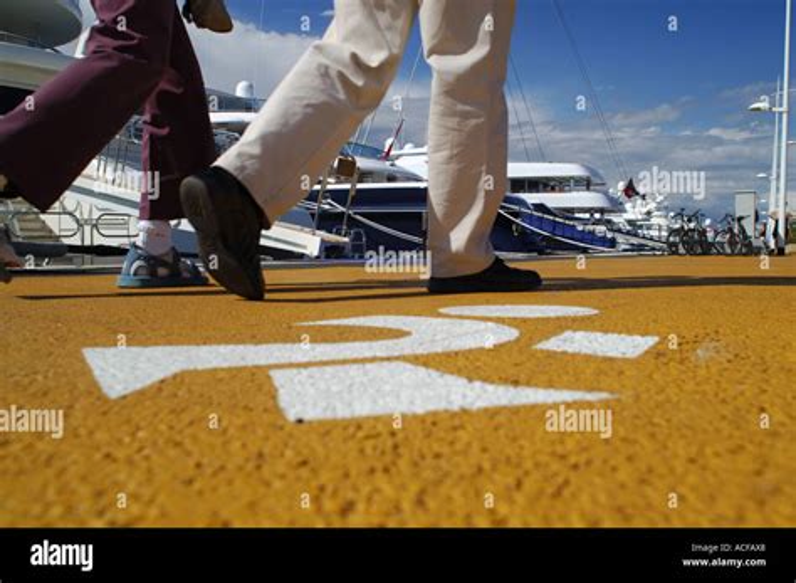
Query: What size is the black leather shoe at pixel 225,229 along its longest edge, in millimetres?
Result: Around 268 millimetres.
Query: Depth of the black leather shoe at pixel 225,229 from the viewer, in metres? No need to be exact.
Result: Around 2.09 metres.
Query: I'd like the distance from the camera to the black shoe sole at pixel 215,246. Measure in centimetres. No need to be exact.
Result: Around 210 centimetres.
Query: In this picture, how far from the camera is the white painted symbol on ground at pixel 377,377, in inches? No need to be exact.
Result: Around 55 inches.
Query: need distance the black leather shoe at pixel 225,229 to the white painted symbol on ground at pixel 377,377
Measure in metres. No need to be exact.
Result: Around 0.79 metres.
